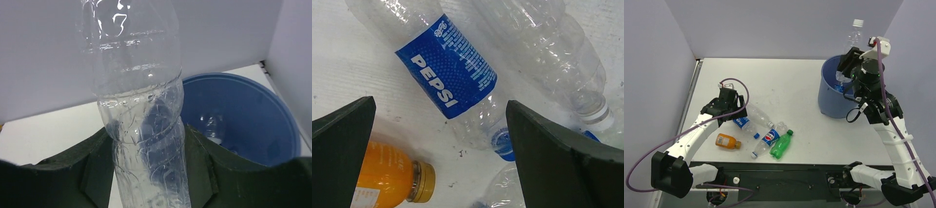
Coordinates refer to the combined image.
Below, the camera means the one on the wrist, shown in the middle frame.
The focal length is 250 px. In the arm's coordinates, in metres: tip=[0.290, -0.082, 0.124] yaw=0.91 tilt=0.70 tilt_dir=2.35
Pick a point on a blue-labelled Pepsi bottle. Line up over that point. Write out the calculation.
Blue-labelled Pepsi bottle: pixel (442, 73)
Where the gripper would land: (434, 83)
Error right in the image ~ 0.006 m
Error up in the image ~ 0.009 m
Image right, in the arm's axes = (cos(yaw), sin(yaw)) = (cos(0.91), sin(0.91)) = (0.614, 0.790)
Image up, in the arm's axes = (-sin(yaw), cos(yaw)) = (-0.790, 0.614)
Move = error right * image right + error up * image up = 0.006 * (0.614, 0.790) + 0.009 * (-0.790, 0.614) = (-0.003, 0.010) m
Target = tip + move = (0.290, -0.082) + (-0.003, 0.010) = (0.287, -0.072) m
Distance to move = sqrt((-0.003)**2 + 0.010**2) = 0.010 m
Lined up to begin with (within 0.02 m)? 0.010 < 0.02, so yes
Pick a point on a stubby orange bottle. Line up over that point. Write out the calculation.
Stubby orange bottle: pixel (386, 180)
Where the gripper would land: (434, 83)
Error right in the image ~ -0.042 m
Error up in the image ~ -0.089 m
Image right, in the arm's axes = (cos(yaw), sin(yaw)) = (cos(0.91), sin(0.91)) = (0.614, 0.790)
Image up, in the arm's axes = (-sin(yaw), cos(yaw)) = (-0.790, 0.614)
Move = error right * image right + error up * image up = -0.042 * (0.614, 0.790) + (-0.089) * (-0.790, 0.614) = (0.045, -0.088) m
Target = tip + move = (0.290, -0.082) + (0.045, -0.088) = (0.335, -0.170) m
Distance to move = sqrt(0.045**2 + (-0.088)**2) = 0.099 m
Lined up to begin with (within 0.02 m)? 0.099 >= 0.02, so no
